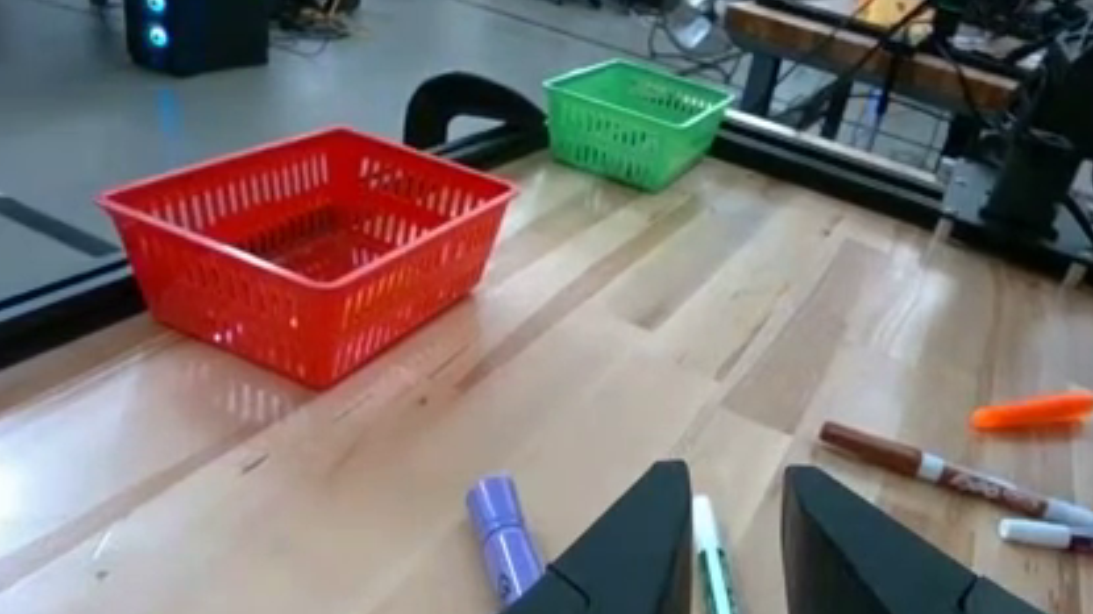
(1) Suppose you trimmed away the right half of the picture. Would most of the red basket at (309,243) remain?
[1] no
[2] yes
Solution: 2
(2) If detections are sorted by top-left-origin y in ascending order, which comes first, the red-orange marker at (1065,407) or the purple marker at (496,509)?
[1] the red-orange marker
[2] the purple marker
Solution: 1
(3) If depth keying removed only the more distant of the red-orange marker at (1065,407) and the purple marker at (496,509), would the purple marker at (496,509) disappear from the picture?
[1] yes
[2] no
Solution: 2
